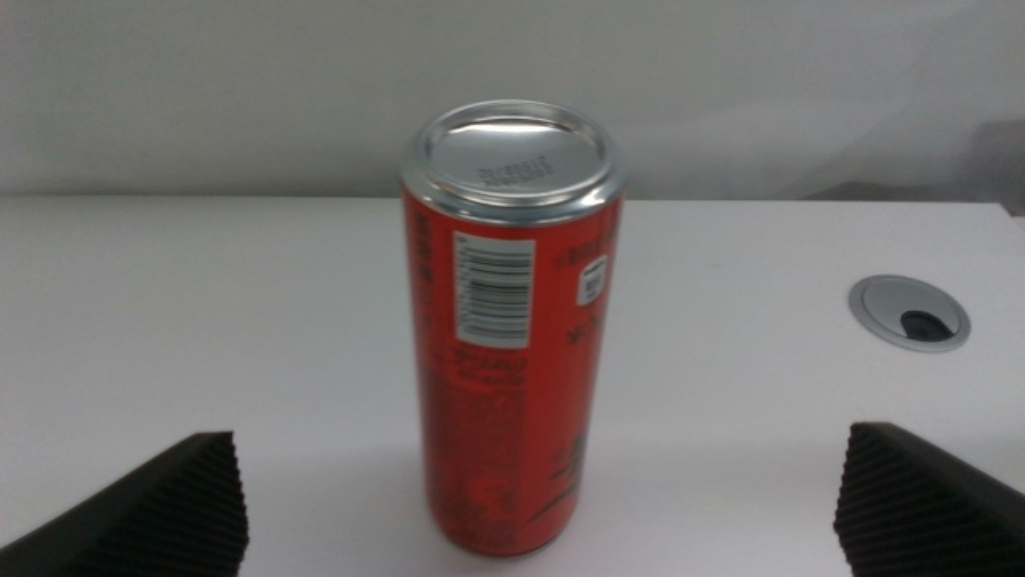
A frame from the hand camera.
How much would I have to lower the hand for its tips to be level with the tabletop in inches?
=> 4.9
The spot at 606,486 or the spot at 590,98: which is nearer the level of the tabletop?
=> spot at 606,486
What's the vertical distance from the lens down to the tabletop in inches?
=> 8.8
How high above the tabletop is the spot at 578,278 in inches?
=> 4.8
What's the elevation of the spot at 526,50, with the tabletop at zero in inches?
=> 3.1
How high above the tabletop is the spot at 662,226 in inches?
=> 0.0
